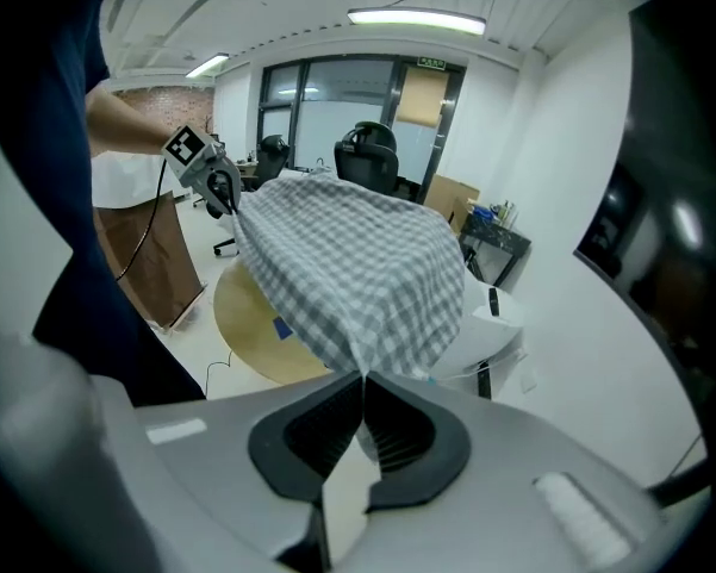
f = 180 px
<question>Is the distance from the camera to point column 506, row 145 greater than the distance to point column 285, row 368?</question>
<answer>yes</answer>
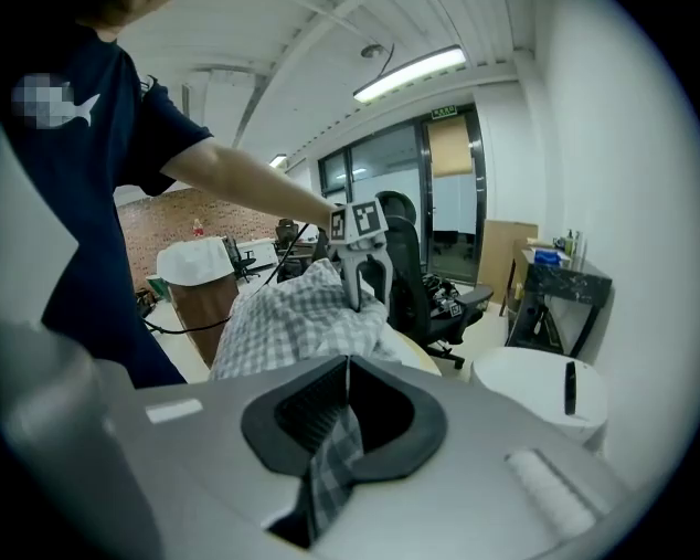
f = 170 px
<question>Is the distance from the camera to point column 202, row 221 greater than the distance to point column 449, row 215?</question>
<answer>yes</answer>
